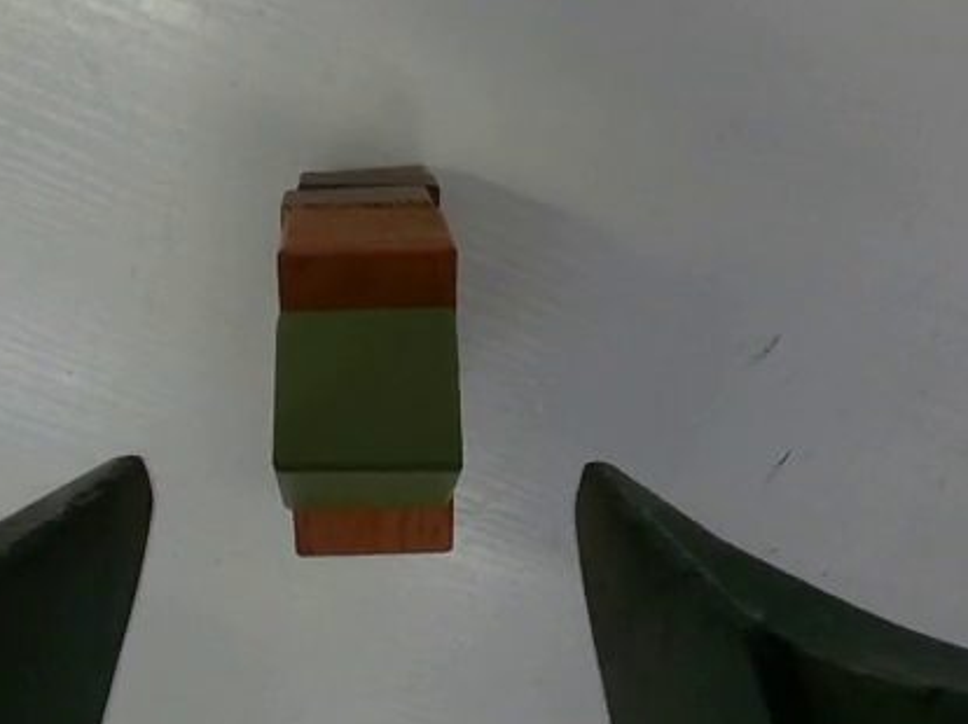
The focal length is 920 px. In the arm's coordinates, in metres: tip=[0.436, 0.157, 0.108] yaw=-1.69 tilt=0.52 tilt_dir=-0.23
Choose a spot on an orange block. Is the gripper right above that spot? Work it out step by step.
Orange block: pixel (330, 533)
Where the gripper would land: (358, 482)
Offset right in the image: about -0.005 m
Offset up in the image: about -0.018 m
Image right, in the arm's axes = (cos(yaw), sin(yaw)) = (cos(-1.69), sin(-1.69)) = (-0.119, -0.993)
Image up, in the arm's axes = (-sin(yaw), cos(yaw)) = (0.993, -0.119)
Move = offset right * image right + offset up * image up = -0.005 * (-0.119, -0.993) + (-0.018) * (0.993, -0.119) = (-0.017, 0.007) m
Goal = tip + move = (0.436, 0.157) + (-0.017, 0.007) = (0.419, 0.164) m
Distance to move = sqrt((-0.017)^2 + 0.007^2) = 0.018 m
Lined up (within 0.02 m)? 0.018 < 0.02, so yes
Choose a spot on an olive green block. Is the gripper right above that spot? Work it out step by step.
Olive green block: pixel (365, 377)
Where the gripper would land: (358, 482)
Offset right in the image: about 0.002 m
Offset up in the image: about 0.015 m
Image right, in the arm's axes = (cos(yaw), sin(yaw)) = (cos(-1.69), sin(-1.69)) = (-0.119, -0.993)
Image up, in the arm's axes = (-sin(yaw), cos(yaw)) = (0.993, -0.119)
Move = offset right * image right + offset up * image up = 0.002 * (-0.119, -0.993) + 0.015 * (0.993, -0.119) = (0.015, -0.004) m
Goal = tip + move = (0.436, 0.157) + (0.015, -0.004) = (0.451, 0.153) m
Distance to move = sqrt(0.015^2 + (-0.004)^2) = 0.016 m
Lined up (within 0.02 m)? 0.016 < 0.02, so yes
